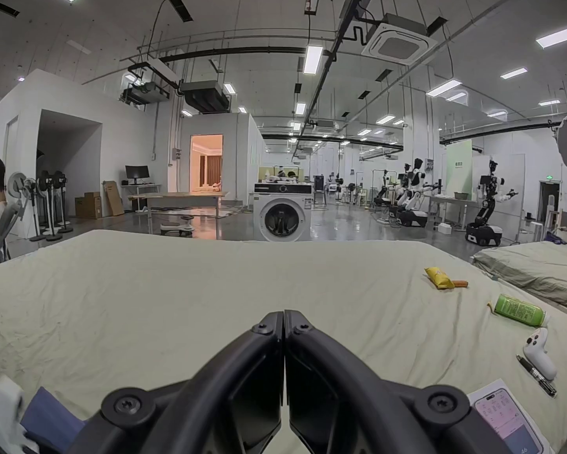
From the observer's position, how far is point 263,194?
7.184ft

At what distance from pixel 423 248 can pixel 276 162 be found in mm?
7991

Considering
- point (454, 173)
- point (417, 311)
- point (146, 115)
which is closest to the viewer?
point (417, 311)

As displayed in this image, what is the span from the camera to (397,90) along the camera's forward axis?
21.404 feet

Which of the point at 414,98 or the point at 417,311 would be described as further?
the point at 414,98

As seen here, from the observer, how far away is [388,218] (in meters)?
5.869

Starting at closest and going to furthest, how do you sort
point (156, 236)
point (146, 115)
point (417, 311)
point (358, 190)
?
point (417, 311) → point (156, 236) → point (146, 115) → point (358, 190)

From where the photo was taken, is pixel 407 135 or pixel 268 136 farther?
pixel 268 136

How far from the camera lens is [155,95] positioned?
5.011 meters

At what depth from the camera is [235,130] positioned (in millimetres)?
6651

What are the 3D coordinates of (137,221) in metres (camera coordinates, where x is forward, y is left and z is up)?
(4.274, 3.244, 0.093)

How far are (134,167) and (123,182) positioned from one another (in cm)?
50.8

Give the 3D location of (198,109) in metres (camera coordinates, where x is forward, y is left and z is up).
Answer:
(5.974, 2.669, 3.612)

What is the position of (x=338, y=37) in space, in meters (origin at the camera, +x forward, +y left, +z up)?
(3.017, -0.992, 3.453)

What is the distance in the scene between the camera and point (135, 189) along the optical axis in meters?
5.494

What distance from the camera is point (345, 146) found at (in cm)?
810.6

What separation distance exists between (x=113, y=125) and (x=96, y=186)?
5.465ft

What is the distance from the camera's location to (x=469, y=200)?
3720 millimetres

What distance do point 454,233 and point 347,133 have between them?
623.7 cm

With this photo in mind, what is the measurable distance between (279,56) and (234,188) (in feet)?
15.999

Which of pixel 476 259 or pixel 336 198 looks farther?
pixel 336 198

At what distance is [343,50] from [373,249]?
727.4cm

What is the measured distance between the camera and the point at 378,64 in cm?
587.9
